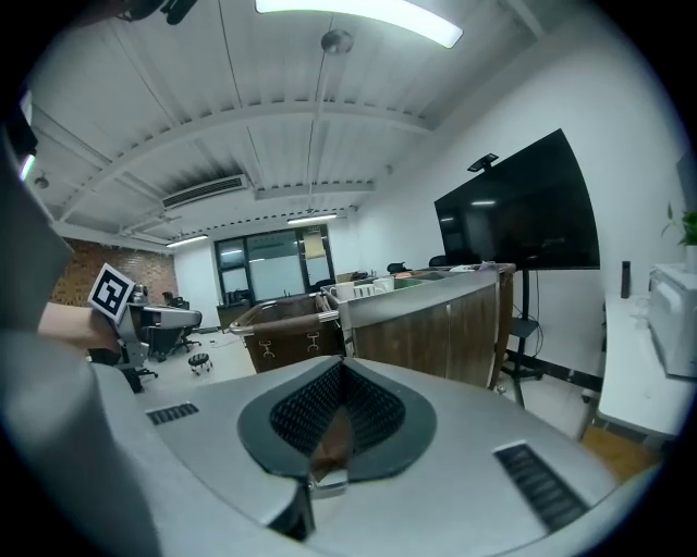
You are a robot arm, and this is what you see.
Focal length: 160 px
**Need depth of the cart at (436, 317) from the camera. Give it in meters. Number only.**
0.49

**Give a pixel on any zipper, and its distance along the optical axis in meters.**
Zipper not found

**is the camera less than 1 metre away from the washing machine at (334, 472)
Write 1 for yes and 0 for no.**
Not found

